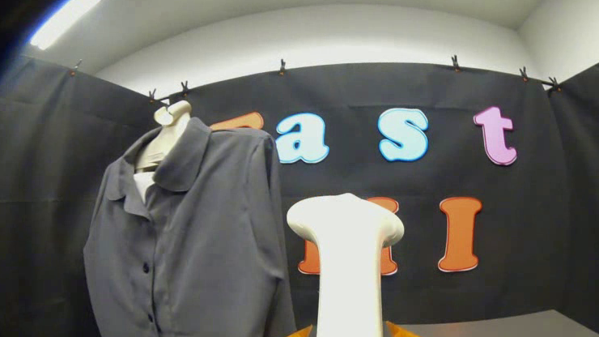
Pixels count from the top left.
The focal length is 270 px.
- viewer distance to the mannequin at column 174, row 118 (meters): 0.475
- distance from camera to the shirt at column 189, row 264 (meters): 0.348
- camera-to-spot at column 187, row 270 distance (meters): 0.346
- the spot at column 563, row 162 → the shirt at column 189, row 264 length (meters): 1.394
- the spot at column 563, row 162 z distance from camera (meters): 0.740
- camera range to the spot at column 182, row 299 (meters): 0.329
- depth offset the spot at column 318, row 109 relative to the spot at column 498, row 223 (meters): 0.310
- the spot at column 299, row 66 camera distance (meters): 1.230
